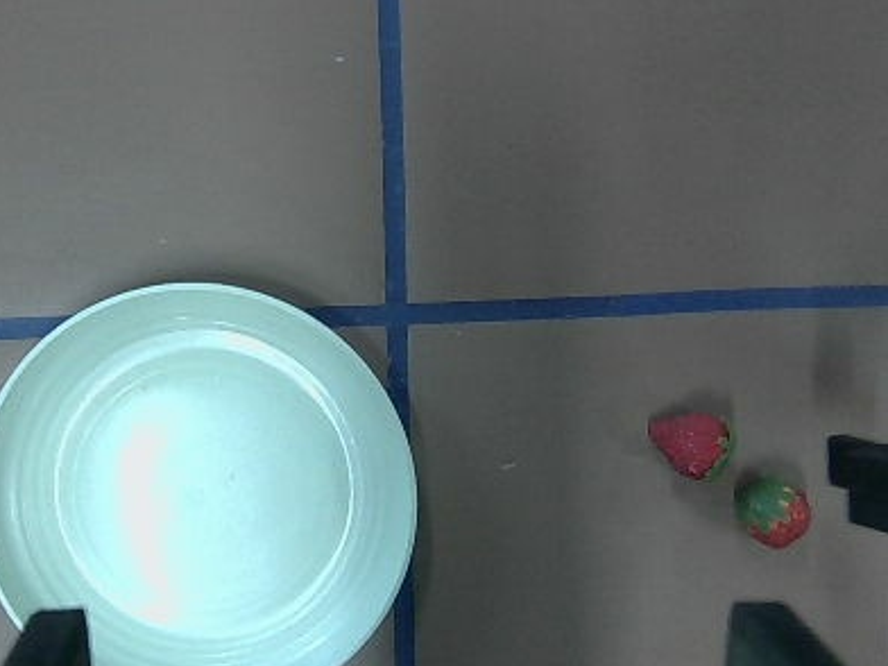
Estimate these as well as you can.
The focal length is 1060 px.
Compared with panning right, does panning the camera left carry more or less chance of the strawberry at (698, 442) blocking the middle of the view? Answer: less
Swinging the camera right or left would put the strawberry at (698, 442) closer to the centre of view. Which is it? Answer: right
